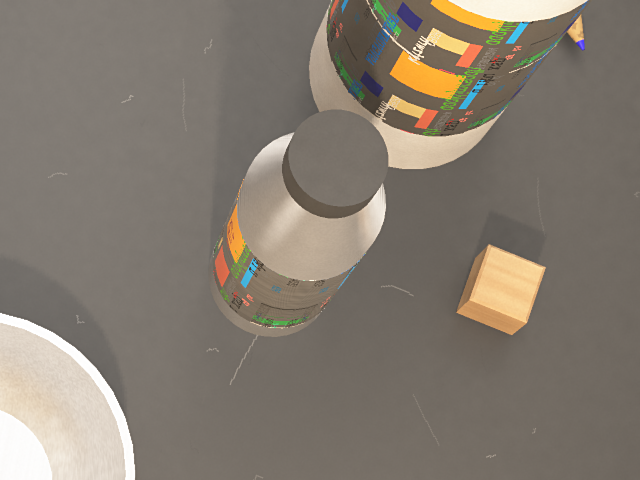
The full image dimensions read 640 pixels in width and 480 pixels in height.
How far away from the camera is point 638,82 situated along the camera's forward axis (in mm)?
724

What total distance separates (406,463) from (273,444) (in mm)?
49

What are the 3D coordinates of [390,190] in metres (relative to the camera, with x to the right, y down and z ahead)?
(0.027, -0.019, 0.695)

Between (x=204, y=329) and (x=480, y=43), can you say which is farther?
(x=204, y=329)

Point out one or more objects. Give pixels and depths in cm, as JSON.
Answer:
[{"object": "bottle", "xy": [300, 223], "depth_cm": 55.9}]

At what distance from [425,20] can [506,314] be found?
13.8cm

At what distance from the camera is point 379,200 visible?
57.4 cm

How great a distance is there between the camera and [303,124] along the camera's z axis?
1.780ft

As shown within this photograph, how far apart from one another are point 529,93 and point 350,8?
11.9 cm

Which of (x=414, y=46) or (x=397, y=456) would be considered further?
(x=397, y=456)

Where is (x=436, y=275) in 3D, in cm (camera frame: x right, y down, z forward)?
(4.4, 1.3, 68.9)

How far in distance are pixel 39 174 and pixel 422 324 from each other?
15.2 centimetres

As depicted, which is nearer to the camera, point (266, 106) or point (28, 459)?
point (28, 459)

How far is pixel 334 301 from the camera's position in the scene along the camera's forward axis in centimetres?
68.0

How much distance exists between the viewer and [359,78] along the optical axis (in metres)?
0.642

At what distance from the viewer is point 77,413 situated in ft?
2.083

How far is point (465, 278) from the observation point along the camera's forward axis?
2.266ft

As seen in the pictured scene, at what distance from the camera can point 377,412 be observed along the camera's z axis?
2.203 ft
